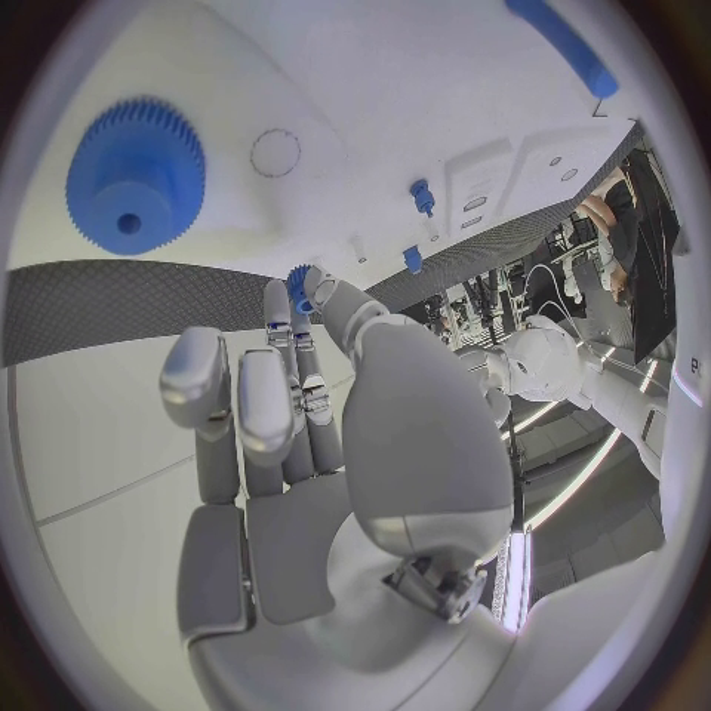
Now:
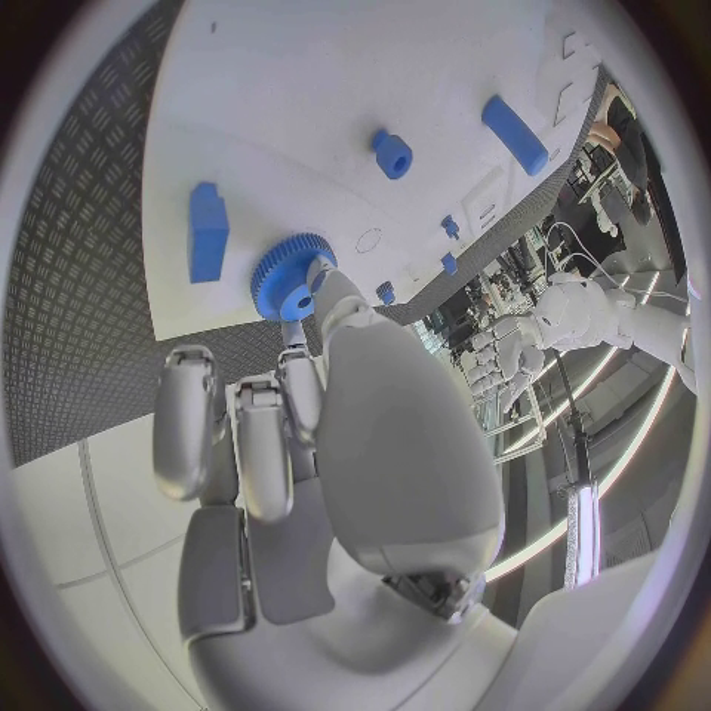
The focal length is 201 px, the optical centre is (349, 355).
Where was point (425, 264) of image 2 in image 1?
[379, 244]
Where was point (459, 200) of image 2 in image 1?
[444, 161]
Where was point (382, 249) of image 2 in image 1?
[310, 188]
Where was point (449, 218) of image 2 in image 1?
[424, 184]
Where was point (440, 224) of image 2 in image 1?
[409, 188]
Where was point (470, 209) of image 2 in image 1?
[455, 183]
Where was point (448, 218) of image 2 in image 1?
[421, 183]
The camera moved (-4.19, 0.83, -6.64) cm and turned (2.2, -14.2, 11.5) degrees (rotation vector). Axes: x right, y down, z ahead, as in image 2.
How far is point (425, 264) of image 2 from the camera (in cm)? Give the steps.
In image 1: (379, 244)
Lens distortion: too large to triangulate
Depth ≈ 26.1 cm
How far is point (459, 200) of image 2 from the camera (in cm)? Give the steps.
In image 1: (444, 161)
Lens distortion: too large to triangulate
Depth ≈ 15.6 cm
